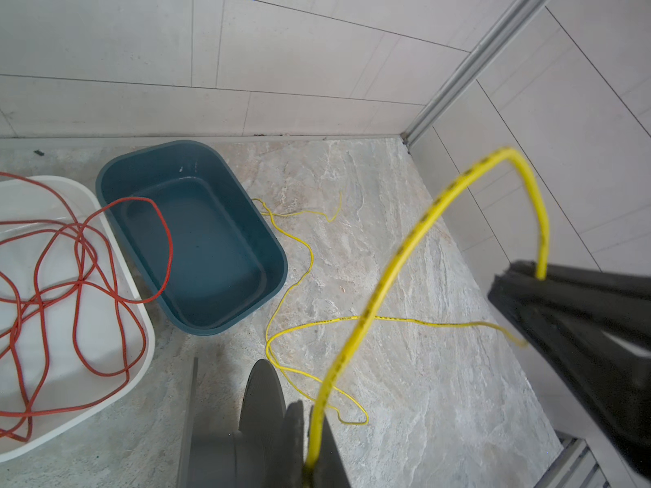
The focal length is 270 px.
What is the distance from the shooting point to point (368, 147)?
665 millimetres

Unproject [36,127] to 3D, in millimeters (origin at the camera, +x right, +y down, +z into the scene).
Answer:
(-409, -155, 356)

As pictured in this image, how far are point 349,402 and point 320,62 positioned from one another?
0.52 meters

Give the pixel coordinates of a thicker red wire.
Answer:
(166, 252)

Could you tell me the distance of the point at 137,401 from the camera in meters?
0.28

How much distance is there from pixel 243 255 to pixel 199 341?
131 millimetres

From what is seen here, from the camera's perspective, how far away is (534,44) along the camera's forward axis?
22.13 inches

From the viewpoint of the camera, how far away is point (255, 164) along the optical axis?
49.6 centimetres

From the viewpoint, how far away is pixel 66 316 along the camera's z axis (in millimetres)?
283

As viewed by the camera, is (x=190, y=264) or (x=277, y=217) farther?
(x=277, y=217)

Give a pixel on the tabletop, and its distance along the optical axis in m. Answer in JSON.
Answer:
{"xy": [429, 381], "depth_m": 0.476}

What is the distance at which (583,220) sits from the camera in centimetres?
54.5

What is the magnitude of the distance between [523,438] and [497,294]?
572mm

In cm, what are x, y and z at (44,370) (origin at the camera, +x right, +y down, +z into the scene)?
(-30.0, 12.5, 25.6)

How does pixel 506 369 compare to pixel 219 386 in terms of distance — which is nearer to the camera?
pixel 219 386

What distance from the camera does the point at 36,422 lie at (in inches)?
9.16

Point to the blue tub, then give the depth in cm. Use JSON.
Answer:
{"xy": [218, 261], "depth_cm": 39.0}

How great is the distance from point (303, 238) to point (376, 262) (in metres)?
0.15

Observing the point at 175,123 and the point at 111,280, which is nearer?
the point at 111,280

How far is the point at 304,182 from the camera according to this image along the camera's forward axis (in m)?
0.53
